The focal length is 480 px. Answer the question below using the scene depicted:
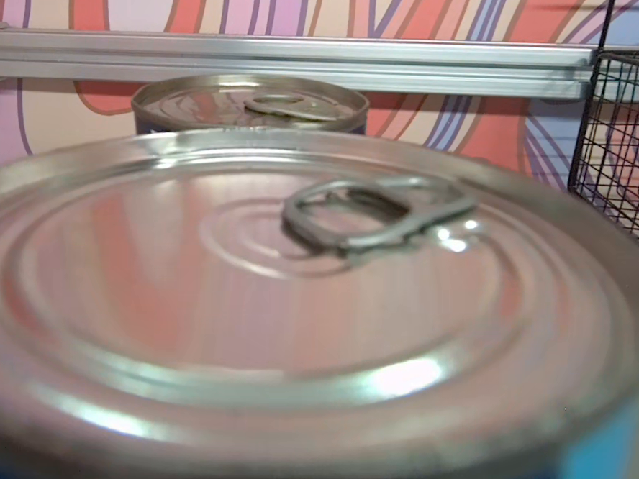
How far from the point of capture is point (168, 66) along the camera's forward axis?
0.31 m

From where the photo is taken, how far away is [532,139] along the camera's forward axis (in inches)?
14.91

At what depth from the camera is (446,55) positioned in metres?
0.31

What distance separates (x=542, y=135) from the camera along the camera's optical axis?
1.238ft

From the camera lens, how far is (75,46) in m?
0.30

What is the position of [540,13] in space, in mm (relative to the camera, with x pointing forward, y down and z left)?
(342, -148, -151)

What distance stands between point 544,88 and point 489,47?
4.2cm

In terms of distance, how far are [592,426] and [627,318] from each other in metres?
0.02

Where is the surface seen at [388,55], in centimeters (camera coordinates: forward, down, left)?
(30.7, -11.2, -4.3)

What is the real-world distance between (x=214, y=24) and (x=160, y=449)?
343mm

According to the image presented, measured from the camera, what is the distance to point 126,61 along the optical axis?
1.017 feet

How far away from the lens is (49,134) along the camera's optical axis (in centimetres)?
35.6

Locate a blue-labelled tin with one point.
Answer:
(258, 336)

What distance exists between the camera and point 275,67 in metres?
0.32
